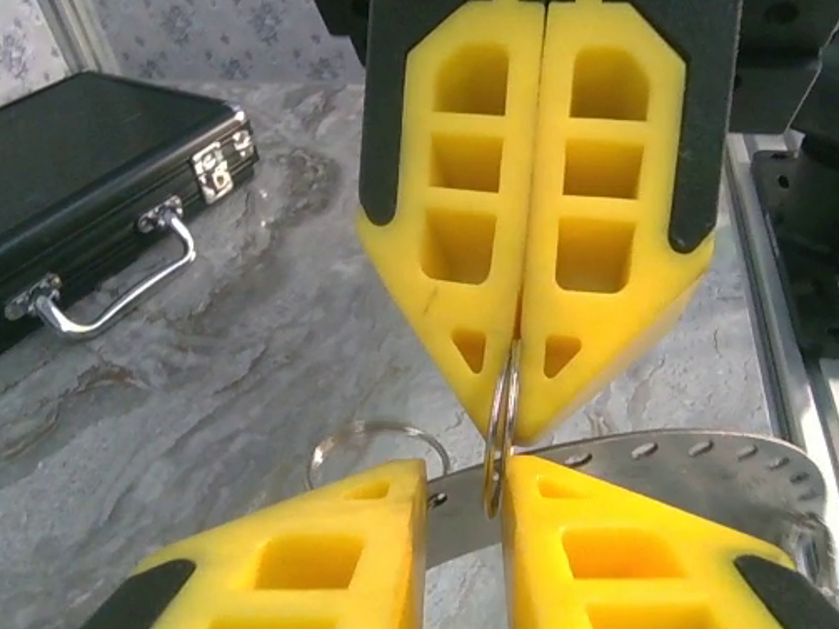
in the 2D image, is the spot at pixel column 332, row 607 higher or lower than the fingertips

lower

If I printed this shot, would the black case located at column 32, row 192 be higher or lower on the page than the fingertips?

higher

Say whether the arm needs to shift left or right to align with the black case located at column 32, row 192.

left

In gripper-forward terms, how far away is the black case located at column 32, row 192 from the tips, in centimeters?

32

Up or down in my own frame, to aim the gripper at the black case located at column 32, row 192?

down

